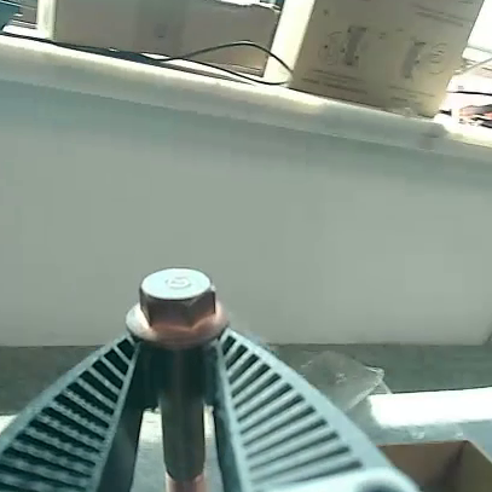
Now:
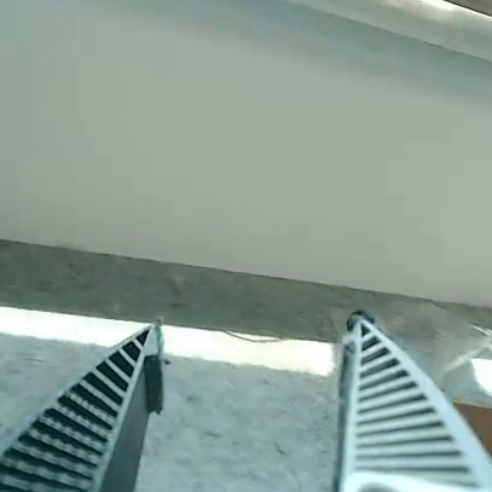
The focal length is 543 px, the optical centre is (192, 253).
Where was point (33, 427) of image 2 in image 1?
on the gripper
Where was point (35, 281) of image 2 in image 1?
out of view
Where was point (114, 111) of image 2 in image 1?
[13, 215]
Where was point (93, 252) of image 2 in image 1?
[8, 346]
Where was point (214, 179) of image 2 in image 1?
[117, 263]
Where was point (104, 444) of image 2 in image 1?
on the gripper
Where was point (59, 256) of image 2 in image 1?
out of view
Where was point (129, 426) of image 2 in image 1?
on the gripper
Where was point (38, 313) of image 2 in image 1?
out of view
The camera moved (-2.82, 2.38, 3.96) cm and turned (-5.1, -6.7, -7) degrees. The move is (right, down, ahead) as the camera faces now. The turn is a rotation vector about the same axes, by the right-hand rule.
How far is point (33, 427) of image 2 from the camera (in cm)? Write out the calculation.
In image 1: it moves with the camera, so can't triangulate
Depth by eye ≈ 9.5 cm
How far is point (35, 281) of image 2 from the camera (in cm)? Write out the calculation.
In image 1: out of view, so can't triangulate
Depth by eye ≈ 43.0 cm
